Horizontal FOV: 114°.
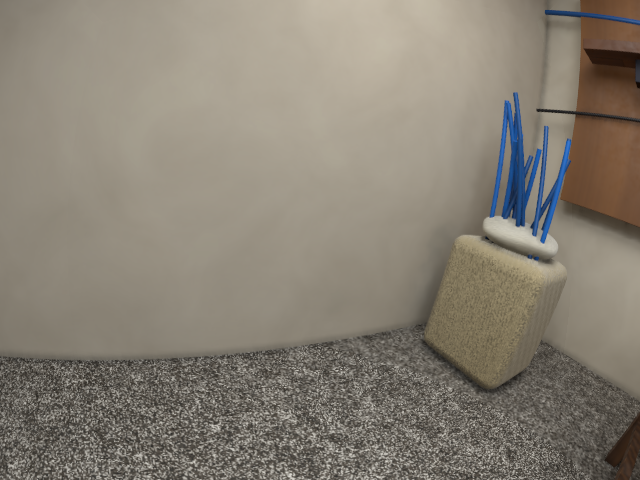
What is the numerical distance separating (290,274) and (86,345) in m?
0.769

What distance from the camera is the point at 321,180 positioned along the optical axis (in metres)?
1.056

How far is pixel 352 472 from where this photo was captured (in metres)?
0.702

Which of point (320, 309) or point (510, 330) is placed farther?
point (320, 309)

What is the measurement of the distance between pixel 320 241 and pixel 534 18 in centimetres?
189.9

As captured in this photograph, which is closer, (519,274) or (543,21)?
(519,274)

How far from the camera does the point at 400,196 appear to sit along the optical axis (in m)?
1.241

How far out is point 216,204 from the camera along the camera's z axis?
3.014 feet

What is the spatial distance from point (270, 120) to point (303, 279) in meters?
0.564

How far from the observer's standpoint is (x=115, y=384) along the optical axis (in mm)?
801

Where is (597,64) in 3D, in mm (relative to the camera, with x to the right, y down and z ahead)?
(1505, -952, 1093)

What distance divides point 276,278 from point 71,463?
2.875ft

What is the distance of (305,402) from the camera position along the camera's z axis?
0.949 m

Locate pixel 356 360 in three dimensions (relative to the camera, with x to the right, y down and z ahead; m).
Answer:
(0.146, 0.482, 1.221)

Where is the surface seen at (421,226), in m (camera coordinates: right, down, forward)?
(0.442, -0.059, 1.354)

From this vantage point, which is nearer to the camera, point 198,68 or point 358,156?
point 198,68

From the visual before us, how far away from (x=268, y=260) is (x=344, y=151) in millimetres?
447

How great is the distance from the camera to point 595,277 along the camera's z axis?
4.259 ft

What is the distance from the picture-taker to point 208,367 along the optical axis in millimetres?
1012

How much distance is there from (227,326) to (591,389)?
1.745 meters

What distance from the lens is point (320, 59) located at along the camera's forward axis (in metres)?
0.907
